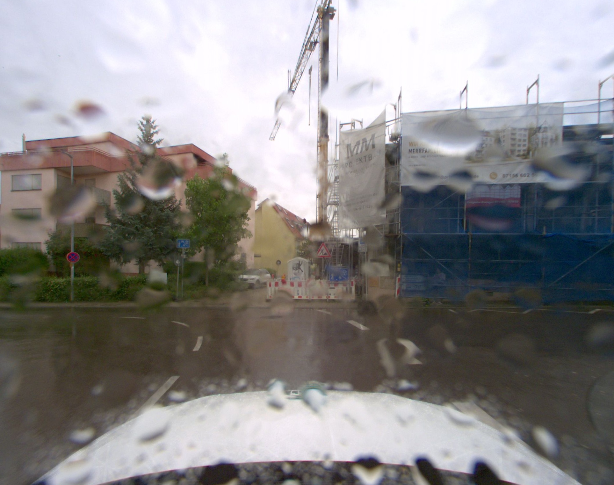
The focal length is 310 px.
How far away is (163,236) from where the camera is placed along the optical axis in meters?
18.8

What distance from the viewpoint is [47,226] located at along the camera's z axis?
24416 millimetres

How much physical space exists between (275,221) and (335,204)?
26096mm

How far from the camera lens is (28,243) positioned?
81.1 feet

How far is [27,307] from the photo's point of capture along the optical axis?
15.2 m

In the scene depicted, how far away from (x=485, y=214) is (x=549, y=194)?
86.9 inches

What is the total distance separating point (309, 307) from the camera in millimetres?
13202

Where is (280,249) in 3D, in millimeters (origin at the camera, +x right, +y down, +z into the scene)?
(-3675, 1004, 41307)

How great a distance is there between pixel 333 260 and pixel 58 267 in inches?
845

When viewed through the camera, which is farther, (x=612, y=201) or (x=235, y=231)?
(x=235, y=231)

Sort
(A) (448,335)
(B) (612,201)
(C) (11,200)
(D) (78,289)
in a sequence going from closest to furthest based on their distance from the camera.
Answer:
(A) (448,335), (B) (612,201), (D) (78,289), (C) (11,200)

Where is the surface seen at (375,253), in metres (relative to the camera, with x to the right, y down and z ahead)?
(3.38, 0.56, 15.70)

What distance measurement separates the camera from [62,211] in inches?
1006

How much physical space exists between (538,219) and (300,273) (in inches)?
421

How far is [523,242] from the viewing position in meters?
13.8

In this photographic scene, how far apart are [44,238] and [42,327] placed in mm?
11263

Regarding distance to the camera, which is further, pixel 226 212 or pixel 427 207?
pixel 226 212

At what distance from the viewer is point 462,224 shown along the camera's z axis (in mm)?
14203

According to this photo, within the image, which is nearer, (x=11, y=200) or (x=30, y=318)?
(x=30, y=318)

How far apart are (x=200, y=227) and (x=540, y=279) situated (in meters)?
17.0

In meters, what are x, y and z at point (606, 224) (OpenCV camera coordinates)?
(11.23, -0.61, 12.26)

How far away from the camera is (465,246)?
1241 cm

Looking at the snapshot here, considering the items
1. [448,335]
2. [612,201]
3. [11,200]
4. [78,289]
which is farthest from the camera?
[11,200]
